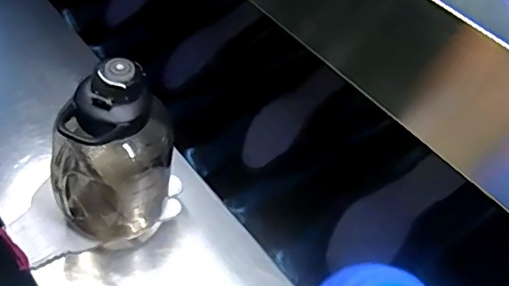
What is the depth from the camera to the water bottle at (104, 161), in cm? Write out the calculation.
Edge pixels: (110, 57), (109, 244)
True size across the view ≈ 20.2 cm
Size in the image = √((110 − 109)² + (244 − 57)²) = 187 px
Focal length ≈ 530 px
Depth = focal length × true size / size in the image = 530 × 20.2 / 187 = 57.3 cm
